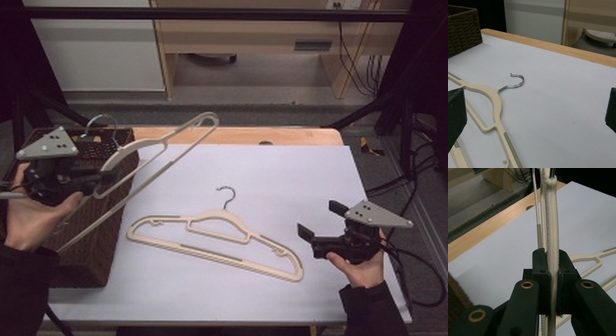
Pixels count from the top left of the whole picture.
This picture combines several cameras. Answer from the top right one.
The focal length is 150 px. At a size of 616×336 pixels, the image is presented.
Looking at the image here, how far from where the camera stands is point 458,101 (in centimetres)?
7.9

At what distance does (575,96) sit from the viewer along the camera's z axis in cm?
32.8

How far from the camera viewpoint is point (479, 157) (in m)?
0.229

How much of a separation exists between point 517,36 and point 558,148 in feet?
1.698

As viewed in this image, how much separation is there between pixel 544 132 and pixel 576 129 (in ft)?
0.178

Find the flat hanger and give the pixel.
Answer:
(489, 101)

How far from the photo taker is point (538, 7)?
152.0 cm

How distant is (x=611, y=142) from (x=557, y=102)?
4.48 inches

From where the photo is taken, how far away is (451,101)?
72mm

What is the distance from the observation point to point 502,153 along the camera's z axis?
23.4cm

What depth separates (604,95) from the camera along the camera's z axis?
0.327m

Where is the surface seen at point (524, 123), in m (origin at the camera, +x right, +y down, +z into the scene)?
(-0.014, 0.072, 0.277)

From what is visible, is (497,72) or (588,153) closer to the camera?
(588,153)

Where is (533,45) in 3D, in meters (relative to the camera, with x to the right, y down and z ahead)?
(0.005, -0.142, 0.567)

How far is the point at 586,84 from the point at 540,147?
0.625 ft

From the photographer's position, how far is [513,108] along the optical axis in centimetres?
30.6

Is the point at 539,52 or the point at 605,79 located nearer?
the point at 605,79

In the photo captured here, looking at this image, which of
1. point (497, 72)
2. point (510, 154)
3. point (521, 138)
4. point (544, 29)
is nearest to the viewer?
point (510, 154)
